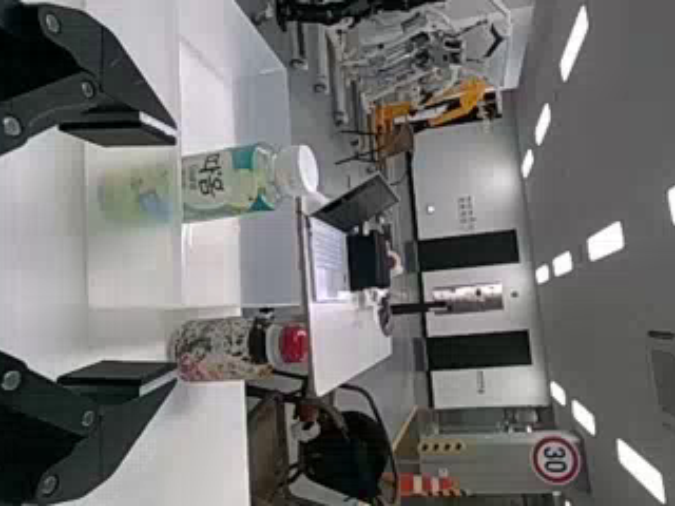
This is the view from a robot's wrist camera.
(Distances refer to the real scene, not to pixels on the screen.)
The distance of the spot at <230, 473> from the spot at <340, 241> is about 106 cm.
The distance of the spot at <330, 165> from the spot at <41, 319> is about 389 cm.
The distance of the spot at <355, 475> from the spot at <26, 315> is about 151 cm.
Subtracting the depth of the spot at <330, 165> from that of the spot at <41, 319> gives -379 cm.
